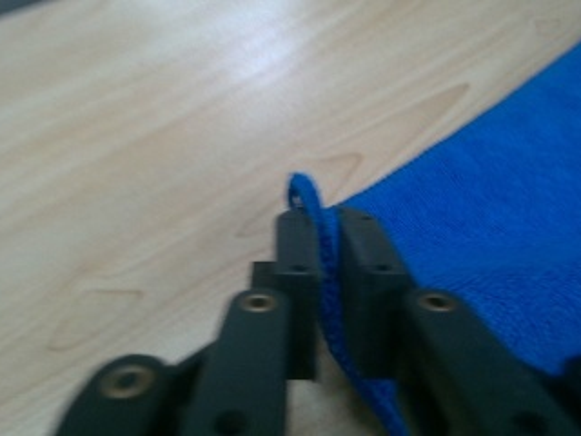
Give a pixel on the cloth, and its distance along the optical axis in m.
532,237, 0.134 meters
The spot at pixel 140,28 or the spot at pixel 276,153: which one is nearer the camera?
the spot at pixel 276,153
